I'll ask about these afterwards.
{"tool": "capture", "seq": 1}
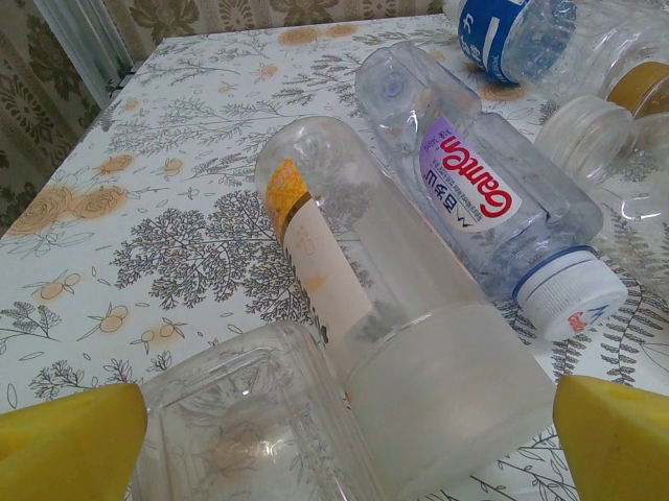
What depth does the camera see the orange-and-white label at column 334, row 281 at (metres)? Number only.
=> 0.132
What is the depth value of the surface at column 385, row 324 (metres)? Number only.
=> 0.119
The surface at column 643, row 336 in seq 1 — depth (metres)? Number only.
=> 0.161
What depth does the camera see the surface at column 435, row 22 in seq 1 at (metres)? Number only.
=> 0.369
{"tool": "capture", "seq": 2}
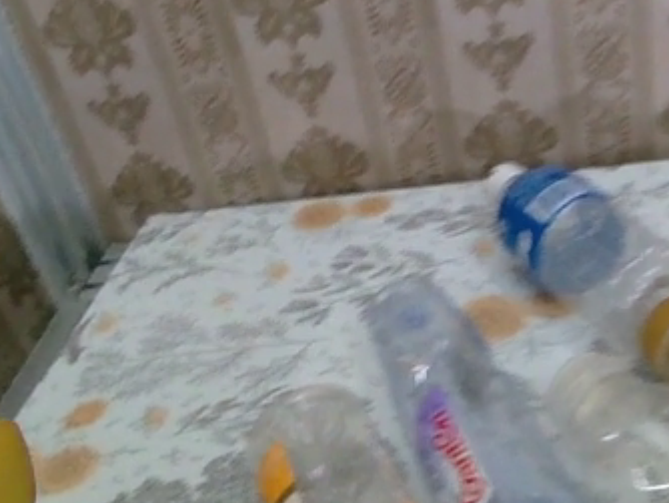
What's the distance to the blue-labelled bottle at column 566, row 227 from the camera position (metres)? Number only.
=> 0.414
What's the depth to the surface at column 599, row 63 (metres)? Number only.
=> 0.519
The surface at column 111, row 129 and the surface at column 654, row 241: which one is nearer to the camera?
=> surface at column 654, row 241
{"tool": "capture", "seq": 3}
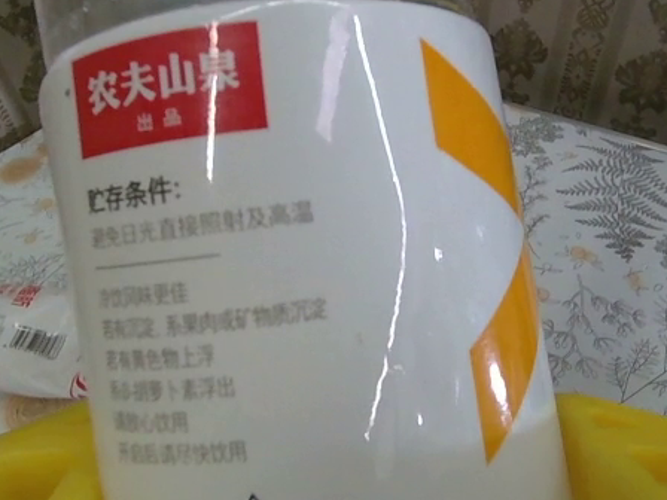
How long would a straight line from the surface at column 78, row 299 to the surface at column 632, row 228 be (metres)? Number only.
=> 0.485
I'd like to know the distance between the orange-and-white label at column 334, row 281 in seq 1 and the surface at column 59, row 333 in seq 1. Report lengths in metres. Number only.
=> 0.151
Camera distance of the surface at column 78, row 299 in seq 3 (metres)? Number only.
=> 0.064
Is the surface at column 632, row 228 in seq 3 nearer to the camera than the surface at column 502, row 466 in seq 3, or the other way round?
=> surface at column 502, row 466 in seq 3
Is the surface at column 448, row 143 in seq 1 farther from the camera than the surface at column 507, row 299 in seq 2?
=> nope
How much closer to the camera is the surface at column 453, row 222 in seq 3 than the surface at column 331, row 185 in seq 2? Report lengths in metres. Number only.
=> 0.545
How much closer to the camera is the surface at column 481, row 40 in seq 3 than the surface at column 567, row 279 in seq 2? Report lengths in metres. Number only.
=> 0.347
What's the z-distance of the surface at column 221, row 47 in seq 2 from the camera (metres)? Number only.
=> 0.551
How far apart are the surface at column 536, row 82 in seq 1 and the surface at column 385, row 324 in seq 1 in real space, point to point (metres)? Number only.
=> 0.218
